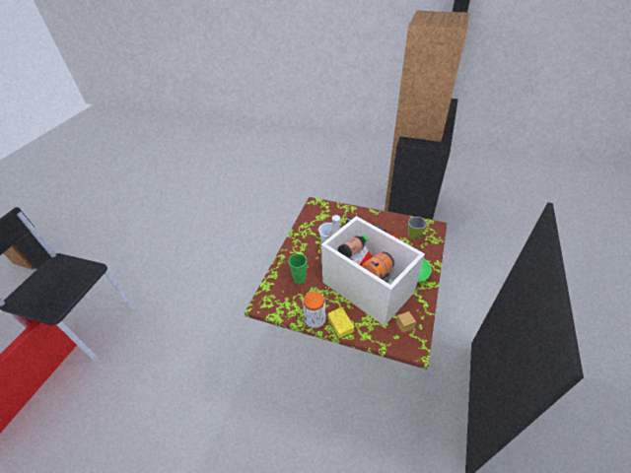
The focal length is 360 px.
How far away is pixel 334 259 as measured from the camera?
128.6cm

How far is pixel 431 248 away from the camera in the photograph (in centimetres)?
155.3

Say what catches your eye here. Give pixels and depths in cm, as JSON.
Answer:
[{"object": "jar", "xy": [380, 264], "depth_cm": 128.6}, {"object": "block", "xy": [405, 321], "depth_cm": 125.5}, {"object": "sponge", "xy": [340, 323], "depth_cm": 126.6}]

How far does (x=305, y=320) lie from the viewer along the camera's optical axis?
4.287ft

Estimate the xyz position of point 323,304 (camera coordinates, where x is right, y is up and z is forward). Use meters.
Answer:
(0.029, -0.233, 1.240)

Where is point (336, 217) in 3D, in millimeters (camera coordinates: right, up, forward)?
(81, 74, 1376)

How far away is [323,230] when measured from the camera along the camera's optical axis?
5.167 feet

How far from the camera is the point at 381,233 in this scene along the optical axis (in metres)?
1.32

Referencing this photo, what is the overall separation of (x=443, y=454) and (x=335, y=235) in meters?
1.35

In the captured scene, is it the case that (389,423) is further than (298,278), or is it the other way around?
(389,423)

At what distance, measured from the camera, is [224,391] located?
2098mm

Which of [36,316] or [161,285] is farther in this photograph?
[161,285]

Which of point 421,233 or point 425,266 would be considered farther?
point 421,233

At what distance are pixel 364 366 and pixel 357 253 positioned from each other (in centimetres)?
109.5

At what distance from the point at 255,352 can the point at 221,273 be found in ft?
2.40

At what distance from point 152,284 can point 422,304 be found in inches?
82.54

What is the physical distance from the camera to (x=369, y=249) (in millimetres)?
1433

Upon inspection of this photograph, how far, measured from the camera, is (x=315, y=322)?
1273 millimetres
